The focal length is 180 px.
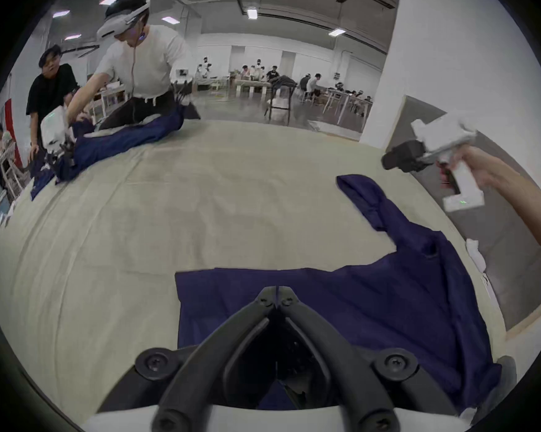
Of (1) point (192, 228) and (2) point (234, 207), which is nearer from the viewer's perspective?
(1) point (192, 228)

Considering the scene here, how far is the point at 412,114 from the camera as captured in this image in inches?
23.91

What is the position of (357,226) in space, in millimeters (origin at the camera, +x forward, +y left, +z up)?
(334, -180, -21)

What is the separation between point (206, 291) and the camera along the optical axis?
0.620ft

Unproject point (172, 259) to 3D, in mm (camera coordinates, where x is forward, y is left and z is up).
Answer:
(223, 141, -62)

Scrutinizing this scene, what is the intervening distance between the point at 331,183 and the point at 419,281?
0.323m

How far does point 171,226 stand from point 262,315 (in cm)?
24.6

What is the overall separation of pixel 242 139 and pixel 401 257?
573 millimetres

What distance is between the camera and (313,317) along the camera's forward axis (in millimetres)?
79

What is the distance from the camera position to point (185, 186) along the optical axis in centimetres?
34.0

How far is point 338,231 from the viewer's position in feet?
1.031

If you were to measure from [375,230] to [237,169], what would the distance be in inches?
13.66

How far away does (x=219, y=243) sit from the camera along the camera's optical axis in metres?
0.257

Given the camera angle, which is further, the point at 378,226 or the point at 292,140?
the point at 292,140

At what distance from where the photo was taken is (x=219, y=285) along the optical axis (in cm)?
19.6

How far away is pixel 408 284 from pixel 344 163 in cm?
48.2

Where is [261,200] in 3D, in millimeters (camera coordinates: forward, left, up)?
(344, 19, 30)

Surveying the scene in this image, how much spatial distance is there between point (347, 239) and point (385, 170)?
1.680ft

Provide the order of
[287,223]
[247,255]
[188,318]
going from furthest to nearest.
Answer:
[287,223] > [247,255] > [188,318]

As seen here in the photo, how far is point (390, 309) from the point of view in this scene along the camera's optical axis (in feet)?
0.514

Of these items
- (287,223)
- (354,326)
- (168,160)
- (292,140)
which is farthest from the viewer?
(292,140)

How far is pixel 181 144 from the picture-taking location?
49.4 cm

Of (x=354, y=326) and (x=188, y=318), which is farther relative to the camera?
(x=188, y=318)
